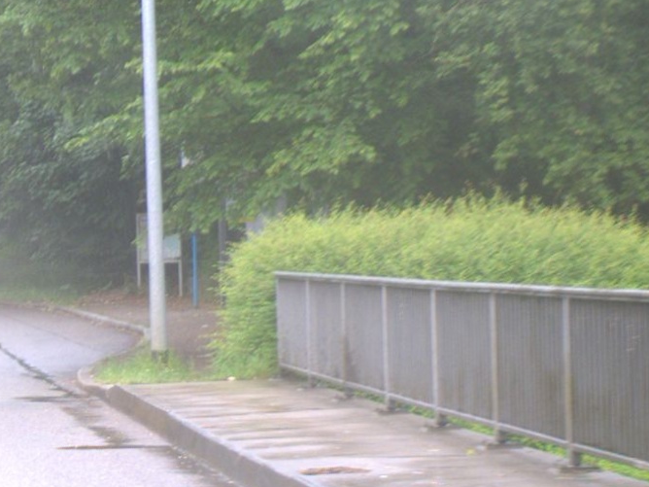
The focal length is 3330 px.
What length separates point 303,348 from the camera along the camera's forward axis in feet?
104

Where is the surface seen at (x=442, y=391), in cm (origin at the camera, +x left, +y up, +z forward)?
(-84, -104, 2384)

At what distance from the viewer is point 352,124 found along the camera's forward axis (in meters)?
36.8

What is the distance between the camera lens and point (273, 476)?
68.5ft

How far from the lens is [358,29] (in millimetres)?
35873

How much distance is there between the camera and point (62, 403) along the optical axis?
3077 cm

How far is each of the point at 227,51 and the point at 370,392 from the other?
40.4 ft

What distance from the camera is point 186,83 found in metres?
34.5

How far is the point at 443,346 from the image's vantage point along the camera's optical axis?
77.9 ft

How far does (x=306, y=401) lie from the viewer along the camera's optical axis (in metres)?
26.0

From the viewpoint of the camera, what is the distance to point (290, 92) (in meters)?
38.3

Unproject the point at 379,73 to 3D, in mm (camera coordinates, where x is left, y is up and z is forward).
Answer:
(-604, 1855, 36672)

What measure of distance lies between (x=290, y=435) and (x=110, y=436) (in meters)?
4.13

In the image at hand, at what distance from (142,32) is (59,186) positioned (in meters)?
41.1

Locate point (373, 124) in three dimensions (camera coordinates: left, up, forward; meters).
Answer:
(-0.54, 1.30, 36.76)
